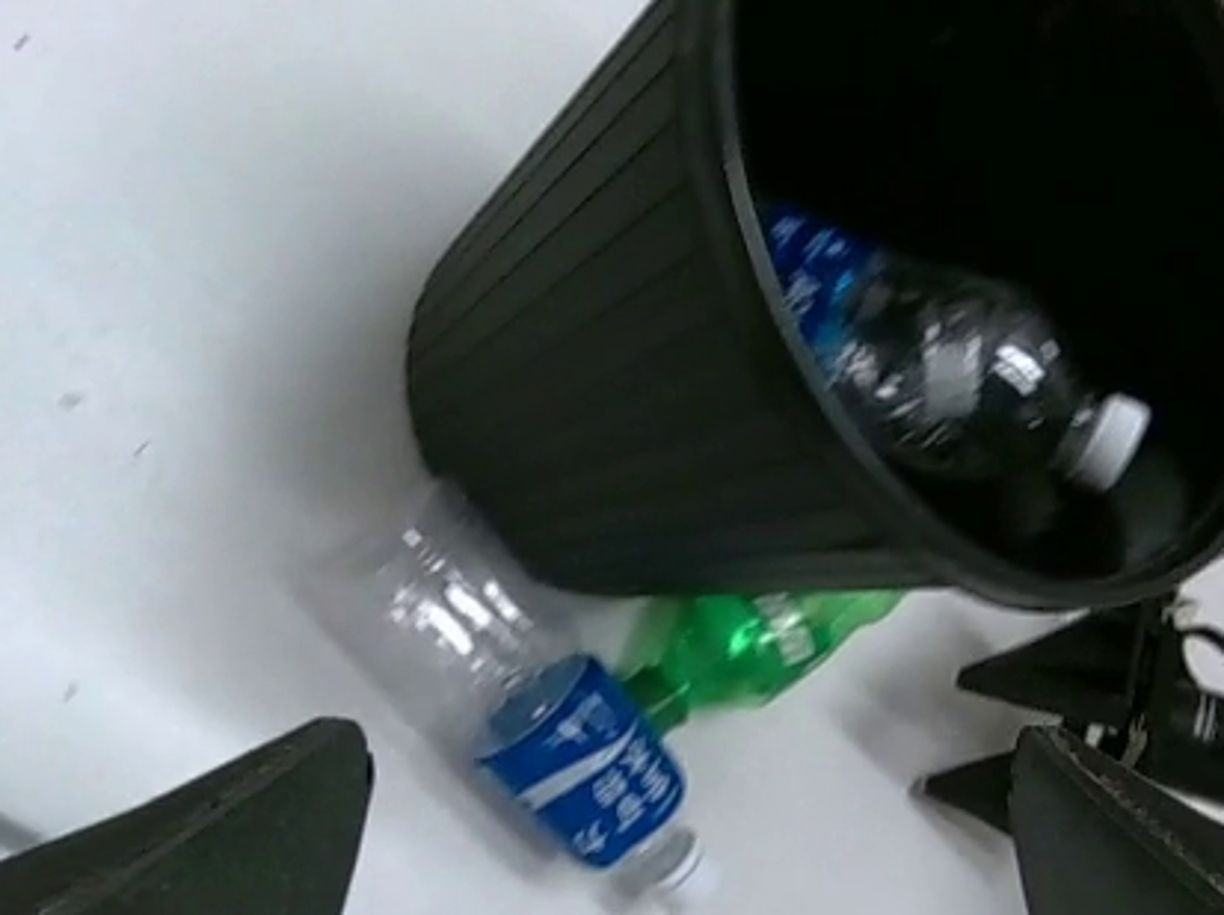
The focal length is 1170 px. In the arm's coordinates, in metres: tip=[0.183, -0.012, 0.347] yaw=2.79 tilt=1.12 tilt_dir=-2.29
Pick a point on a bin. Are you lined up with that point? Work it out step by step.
Bin: pixel (603, 374)
Where the gripper would land if lowered vertically: (154, 745)
Offset right in the image ≈ 0.078 m
Offset up in the image ≈ 0.106 m
Image right, in the arm's axes = (cos(yaw), sin(yaw)) = (cos(2.79), sin(2.79)) = (-0.939, 0.344)
Image up, in the arm's axes = (-sin(yaw), cos(yaw)) = (-0.344, -0.939)
Move = offset right * image right + offset up * image up = 0.078 * (-0.939, 0.344) + 0.106 * (-0.344, -0.939) = (-0.110, -0.073) m
Goal = tip + move = (0.183, -0.012) + (-0.110, -0.073) = (0.073, -0.085) m
Length of the move = sqrt((-0.110)^2 + (-0.073)^2) = 0.132 m
Lined up (within 0.02 m)? 0.132 >= 0.02, so no
